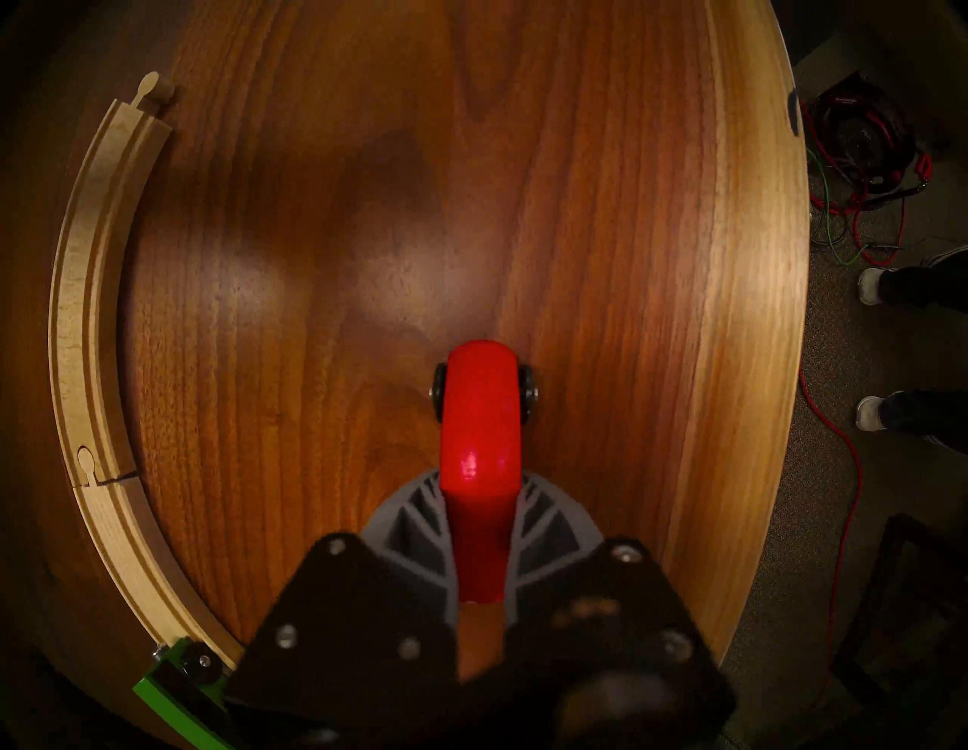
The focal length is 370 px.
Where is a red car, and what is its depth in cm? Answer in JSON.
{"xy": [480, 419], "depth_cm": 10.1}
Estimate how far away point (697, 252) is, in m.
0.121
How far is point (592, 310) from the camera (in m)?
0.124
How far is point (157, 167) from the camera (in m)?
0.117
